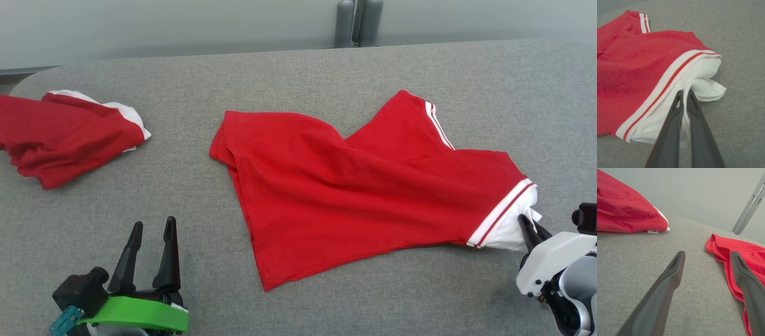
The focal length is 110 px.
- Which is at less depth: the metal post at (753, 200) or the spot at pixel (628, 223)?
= spot at pixel (628, 223)
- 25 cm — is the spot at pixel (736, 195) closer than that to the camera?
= no
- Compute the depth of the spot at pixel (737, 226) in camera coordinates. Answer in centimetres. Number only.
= 70.7
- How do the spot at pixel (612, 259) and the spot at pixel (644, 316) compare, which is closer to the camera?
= spot at pixel (644, 316)
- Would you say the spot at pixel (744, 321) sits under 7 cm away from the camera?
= no
